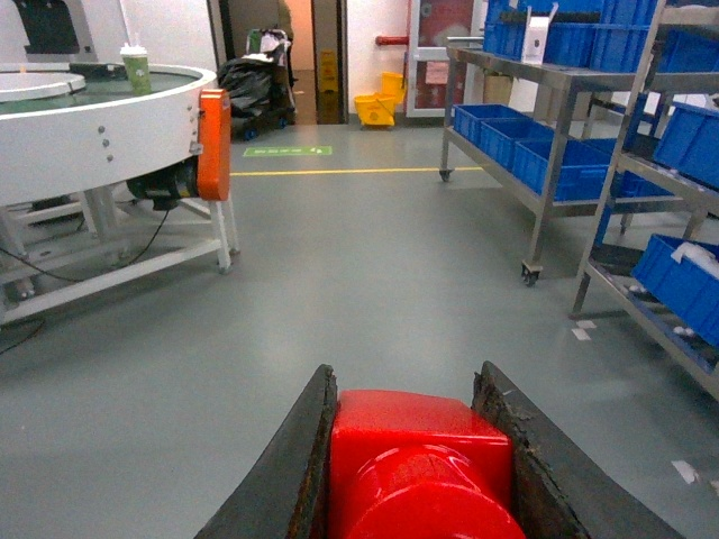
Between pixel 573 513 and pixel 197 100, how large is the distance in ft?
6.43

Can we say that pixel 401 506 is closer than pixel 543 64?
Yes

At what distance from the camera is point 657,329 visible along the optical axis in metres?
1.37

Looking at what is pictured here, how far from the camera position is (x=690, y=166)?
130.0cm

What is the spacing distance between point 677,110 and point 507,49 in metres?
1.36

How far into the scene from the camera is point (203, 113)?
1757 millimetres

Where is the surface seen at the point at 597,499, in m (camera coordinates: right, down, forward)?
(0.033, 0.031, 0.064)

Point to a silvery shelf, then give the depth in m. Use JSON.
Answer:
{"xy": [539, 209], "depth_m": 1.915}

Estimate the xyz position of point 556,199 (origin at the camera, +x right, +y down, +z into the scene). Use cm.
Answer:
(81.5, -34.6, 191.7)

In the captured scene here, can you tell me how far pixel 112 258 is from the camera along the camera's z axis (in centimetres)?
216.8

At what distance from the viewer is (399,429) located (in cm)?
7.9

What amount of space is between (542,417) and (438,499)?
0.078 feet

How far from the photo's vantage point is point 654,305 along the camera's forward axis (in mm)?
1624

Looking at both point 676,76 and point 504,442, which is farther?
point 676,76

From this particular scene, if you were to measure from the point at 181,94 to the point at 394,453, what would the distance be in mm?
1851

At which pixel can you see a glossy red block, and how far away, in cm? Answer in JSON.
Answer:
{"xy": [420, 466], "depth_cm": 7.1}

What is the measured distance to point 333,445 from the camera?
78 millimetres

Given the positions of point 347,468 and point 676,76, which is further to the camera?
point 676,76

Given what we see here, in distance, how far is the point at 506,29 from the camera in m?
2.45
